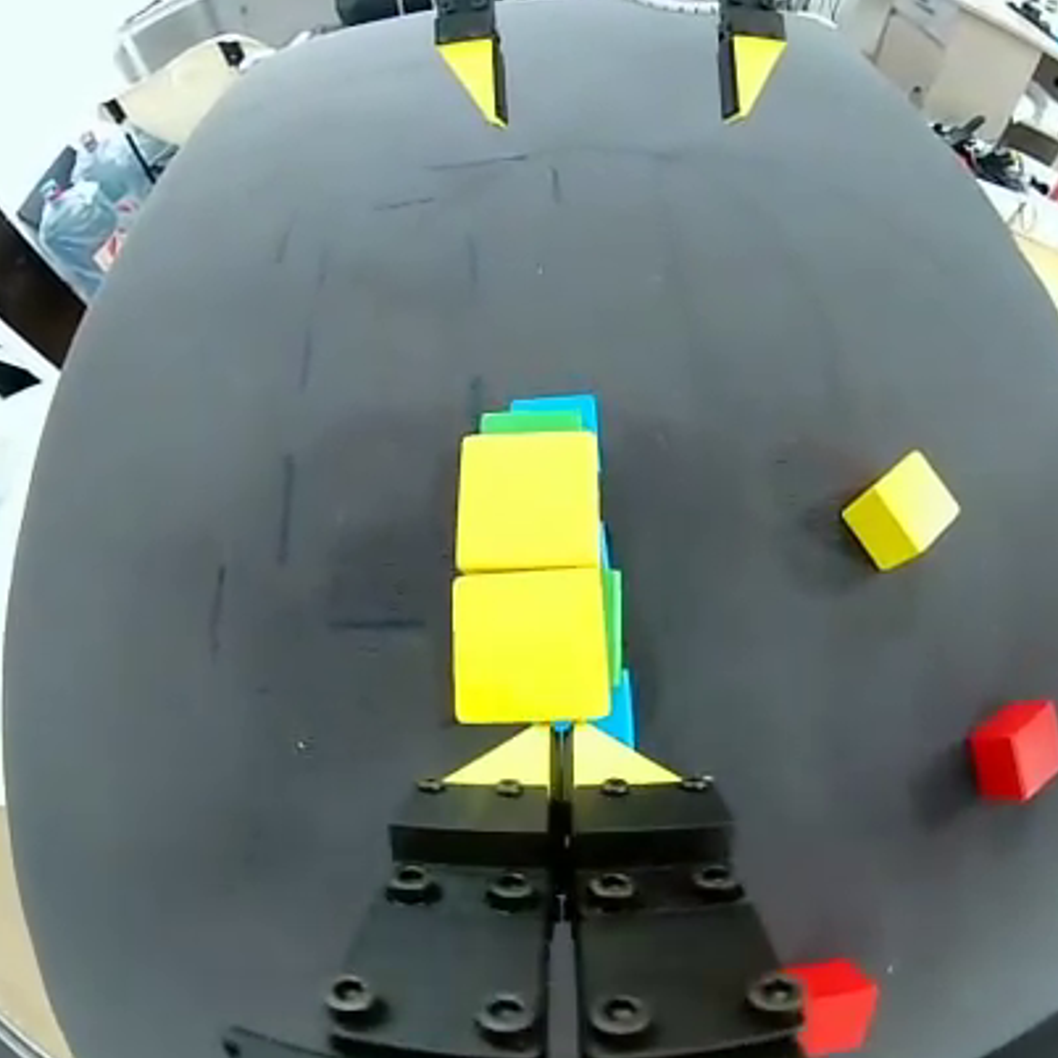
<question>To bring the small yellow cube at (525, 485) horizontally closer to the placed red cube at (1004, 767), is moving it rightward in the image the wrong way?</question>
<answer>no</answer>
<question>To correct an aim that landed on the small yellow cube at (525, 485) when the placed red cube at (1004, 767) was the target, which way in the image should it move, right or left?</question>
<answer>right</answer>
